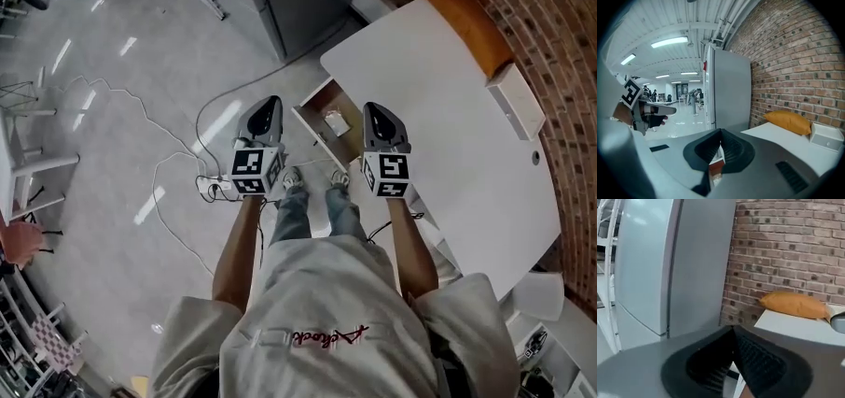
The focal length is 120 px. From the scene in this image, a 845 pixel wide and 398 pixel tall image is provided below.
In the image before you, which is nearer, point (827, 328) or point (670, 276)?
point (670, 276)

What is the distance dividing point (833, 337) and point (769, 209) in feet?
2.783

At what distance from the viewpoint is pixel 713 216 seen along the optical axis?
0.542m

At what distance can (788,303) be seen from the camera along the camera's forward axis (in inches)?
24.22

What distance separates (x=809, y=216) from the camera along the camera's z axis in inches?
21.81

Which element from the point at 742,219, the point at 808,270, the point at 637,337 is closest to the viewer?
the point at 637,337

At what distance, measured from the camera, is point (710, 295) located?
75.9cm

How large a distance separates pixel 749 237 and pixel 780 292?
1.444 feet

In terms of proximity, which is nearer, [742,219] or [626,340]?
[626,340]

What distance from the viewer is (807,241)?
60.7 cm

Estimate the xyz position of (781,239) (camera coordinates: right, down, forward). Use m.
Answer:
(0.401, -0.371, 0.683)

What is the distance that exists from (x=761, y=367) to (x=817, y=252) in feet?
2.717

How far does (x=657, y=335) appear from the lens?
0.481m

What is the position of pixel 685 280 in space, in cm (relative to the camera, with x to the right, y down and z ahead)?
(-15.4, -7.5, 52.3)

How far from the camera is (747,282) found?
87.3 cm

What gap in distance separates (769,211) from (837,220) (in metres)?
0.474

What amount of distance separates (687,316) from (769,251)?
2.094 ft

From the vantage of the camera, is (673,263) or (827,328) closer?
(673,263)

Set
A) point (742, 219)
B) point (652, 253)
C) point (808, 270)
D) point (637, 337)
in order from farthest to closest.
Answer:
point (742, 219), point (808, 270), point (637, 337), point (652, 253)

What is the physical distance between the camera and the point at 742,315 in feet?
3.124

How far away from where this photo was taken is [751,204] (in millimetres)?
711

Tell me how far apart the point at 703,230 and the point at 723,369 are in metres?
0.562

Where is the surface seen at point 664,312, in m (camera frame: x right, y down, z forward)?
(-0.211, 0.060, 0.463)
